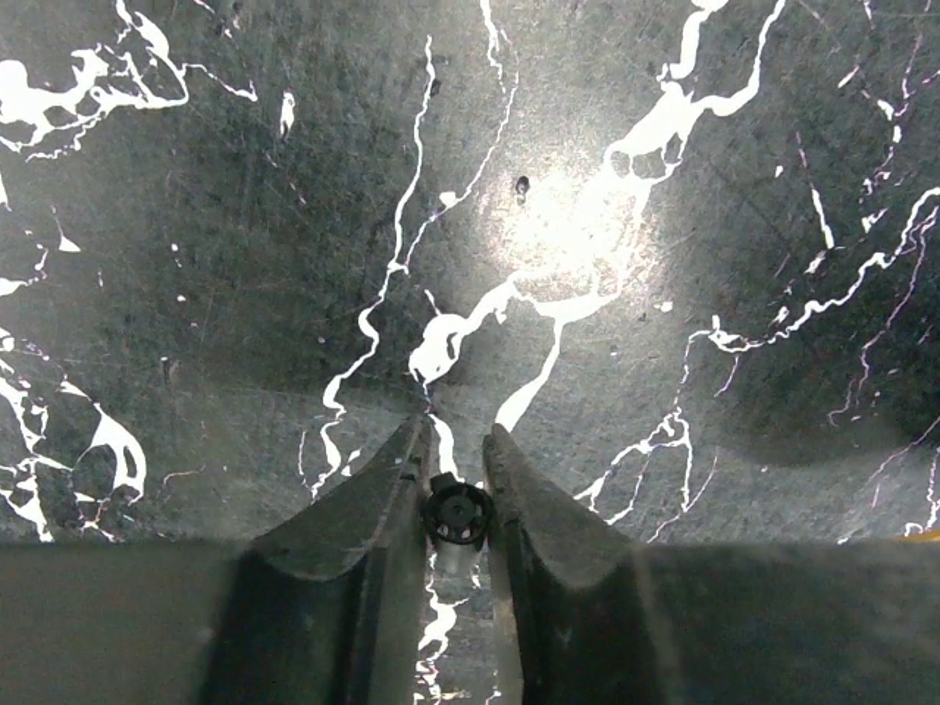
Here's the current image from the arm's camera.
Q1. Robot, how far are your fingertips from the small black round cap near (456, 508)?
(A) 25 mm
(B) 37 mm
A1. (B)

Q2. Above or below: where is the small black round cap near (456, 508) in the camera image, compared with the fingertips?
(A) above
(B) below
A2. (B)

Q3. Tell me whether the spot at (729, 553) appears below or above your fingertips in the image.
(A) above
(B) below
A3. (B)

